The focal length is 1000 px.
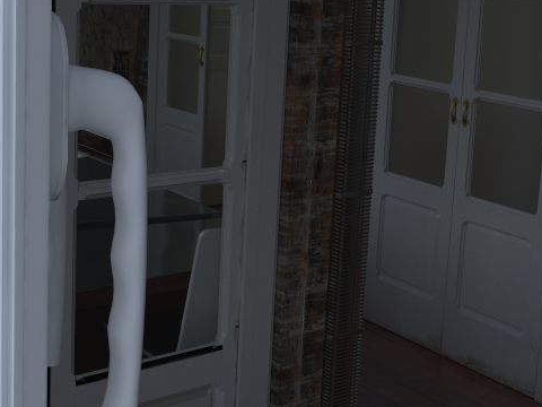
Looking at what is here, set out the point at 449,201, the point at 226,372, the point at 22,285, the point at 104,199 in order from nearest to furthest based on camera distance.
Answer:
the point at 22,285 → the point at 104,199 → the point at 226,372 → the point at 449,201

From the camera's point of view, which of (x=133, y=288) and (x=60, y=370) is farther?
(x=60, y=370)

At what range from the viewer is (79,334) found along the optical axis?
7.58 feet

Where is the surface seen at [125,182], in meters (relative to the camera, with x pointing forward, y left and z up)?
(0.48, 0.07, 0.01)

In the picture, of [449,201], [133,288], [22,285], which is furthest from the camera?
[449,201]

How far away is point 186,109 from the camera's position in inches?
92.1

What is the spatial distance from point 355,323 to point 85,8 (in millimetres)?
1157

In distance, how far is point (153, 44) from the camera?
225 centimetres

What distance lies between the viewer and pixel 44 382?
1.42 feet

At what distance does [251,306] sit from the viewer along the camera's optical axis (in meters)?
2.56

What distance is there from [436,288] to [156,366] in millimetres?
2193

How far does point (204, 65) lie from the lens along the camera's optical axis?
2.34 meters

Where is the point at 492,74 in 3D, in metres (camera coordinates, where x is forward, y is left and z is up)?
(4.01, -0.90, 0.52)

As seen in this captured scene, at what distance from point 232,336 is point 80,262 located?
0.48m

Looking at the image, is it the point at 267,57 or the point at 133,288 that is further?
the point at 267,57

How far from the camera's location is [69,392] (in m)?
2.31

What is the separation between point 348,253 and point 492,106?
161 cm

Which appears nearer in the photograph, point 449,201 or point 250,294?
point 250,294

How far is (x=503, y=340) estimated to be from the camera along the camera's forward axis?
4121 mm

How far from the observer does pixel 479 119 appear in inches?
161

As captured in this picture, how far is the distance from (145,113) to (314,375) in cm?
91

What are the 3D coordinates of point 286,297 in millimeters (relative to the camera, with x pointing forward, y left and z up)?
(2614, -40, -242)

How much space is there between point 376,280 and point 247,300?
7.29 ft
